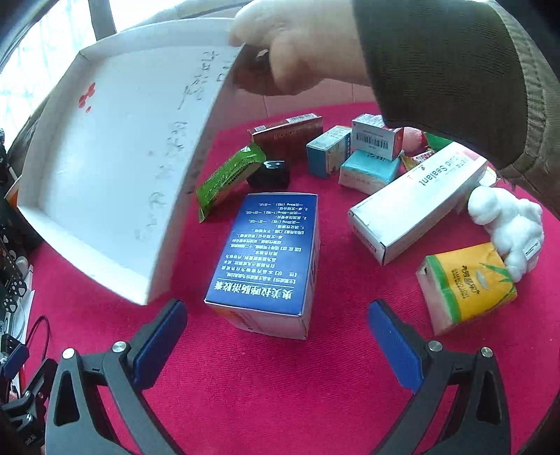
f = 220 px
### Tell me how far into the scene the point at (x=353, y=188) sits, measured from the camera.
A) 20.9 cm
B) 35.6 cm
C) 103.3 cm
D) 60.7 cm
A

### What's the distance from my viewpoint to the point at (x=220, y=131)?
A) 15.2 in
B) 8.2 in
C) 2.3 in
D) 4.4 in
A

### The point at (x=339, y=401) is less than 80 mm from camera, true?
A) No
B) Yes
A

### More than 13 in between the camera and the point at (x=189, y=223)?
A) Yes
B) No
B

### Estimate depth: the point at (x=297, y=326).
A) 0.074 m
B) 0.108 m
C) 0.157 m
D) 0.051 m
B

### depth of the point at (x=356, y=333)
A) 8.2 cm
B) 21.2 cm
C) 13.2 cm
C

